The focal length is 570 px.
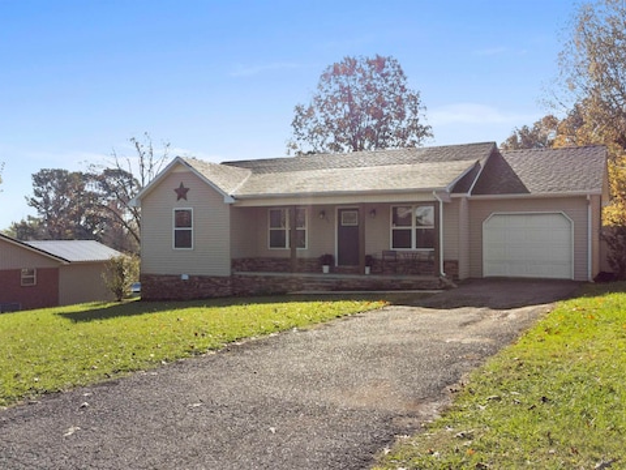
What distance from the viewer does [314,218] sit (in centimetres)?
1947

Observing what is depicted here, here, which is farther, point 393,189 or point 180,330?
point 393,189

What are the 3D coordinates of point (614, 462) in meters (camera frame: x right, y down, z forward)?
(1.99, 1.50, 3.83)

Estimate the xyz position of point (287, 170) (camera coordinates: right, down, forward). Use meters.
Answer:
(-0.96, -2.44, 21.69)

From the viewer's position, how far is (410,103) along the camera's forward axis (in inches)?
1538

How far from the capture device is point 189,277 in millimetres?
19629

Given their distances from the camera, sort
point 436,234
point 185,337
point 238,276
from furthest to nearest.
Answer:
point 238,276
point 436,234
point 185,337

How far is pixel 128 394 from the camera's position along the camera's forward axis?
5896mm

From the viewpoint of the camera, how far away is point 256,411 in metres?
5.26

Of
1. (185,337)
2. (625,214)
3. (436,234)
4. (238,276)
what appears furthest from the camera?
(625,214)

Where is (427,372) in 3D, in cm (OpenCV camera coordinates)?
(127, 154, 645)

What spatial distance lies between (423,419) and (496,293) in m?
9.62

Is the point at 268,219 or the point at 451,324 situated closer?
the point at 451,324

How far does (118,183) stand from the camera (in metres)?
45.4

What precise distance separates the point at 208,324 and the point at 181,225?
32.7ft

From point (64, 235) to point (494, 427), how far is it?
57.3 metres

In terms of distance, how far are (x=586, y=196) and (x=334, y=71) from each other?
1046 inches

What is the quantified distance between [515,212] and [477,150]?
3.63 meters

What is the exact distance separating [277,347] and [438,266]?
881 cm

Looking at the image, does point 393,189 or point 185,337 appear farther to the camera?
point 393,189

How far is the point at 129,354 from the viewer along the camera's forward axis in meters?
7.78

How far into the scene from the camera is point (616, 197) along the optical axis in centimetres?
2753

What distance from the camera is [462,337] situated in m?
8.48
